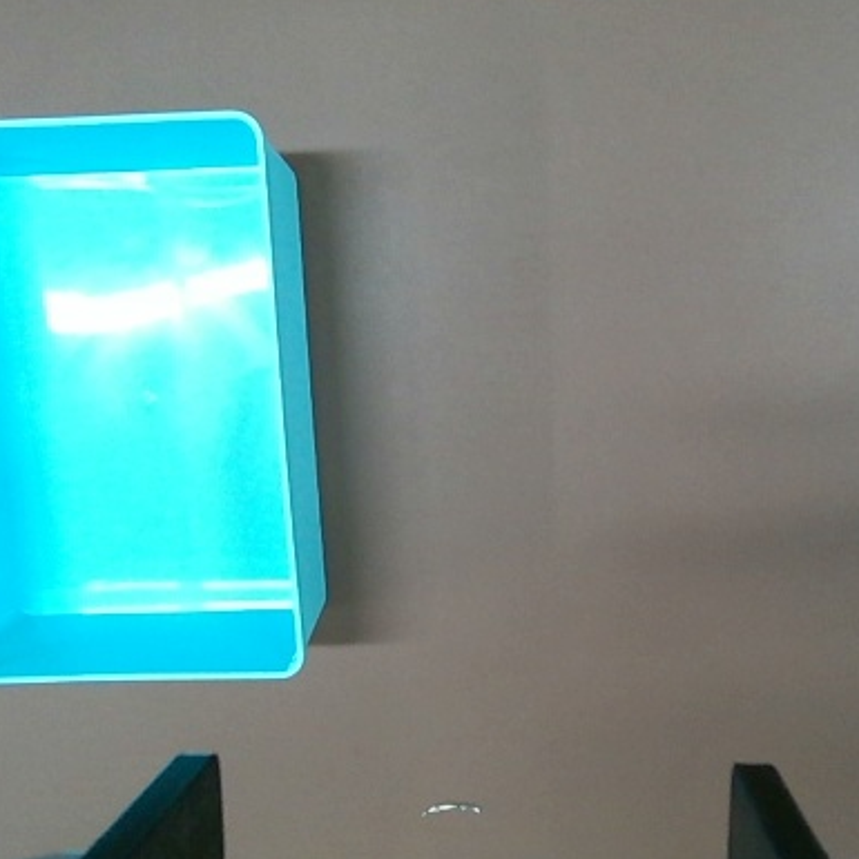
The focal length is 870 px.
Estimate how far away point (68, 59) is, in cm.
54.5
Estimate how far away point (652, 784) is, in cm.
63.5
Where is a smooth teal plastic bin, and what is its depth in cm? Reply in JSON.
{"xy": [74, 302], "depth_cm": 57.4}
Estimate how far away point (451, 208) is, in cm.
56.2
